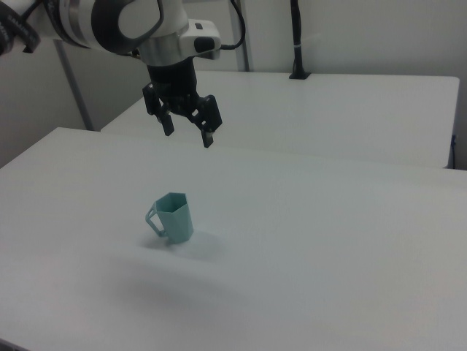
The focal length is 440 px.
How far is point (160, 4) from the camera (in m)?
0.60
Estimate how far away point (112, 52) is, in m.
0.58
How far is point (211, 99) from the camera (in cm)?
73.1
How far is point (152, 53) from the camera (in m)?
0.67
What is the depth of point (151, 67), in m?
0.71
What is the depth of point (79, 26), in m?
0.57
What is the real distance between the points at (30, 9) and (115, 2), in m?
0.13
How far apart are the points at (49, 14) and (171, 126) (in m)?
0.30
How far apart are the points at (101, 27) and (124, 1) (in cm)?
4.2
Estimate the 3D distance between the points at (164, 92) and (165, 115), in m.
0.10
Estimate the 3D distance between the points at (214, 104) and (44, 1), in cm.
28.8
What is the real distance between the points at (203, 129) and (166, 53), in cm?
15.3
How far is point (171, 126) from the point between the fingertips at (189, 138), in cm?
4.5
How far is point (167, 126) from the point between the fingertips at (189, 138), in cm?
4.7
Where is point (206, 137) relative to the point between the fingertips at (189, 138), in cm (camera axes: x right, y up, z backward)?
3.5, -0.1, 4.2
